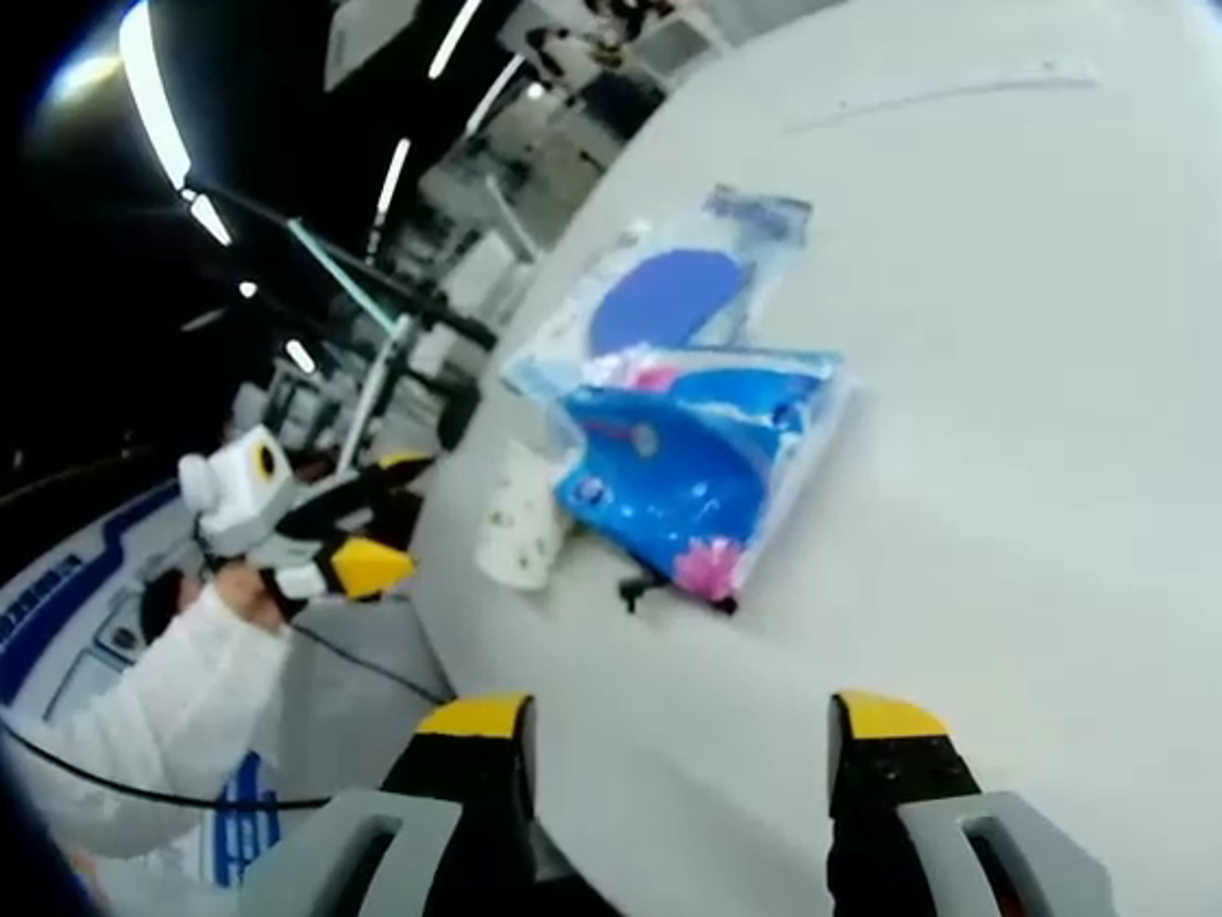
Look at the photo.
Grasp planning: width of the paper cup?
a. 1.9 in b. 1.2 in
a. 1.9 in

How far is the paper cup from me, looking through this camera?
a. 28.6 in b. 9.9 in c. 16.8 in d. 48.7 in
b. 9.9 in

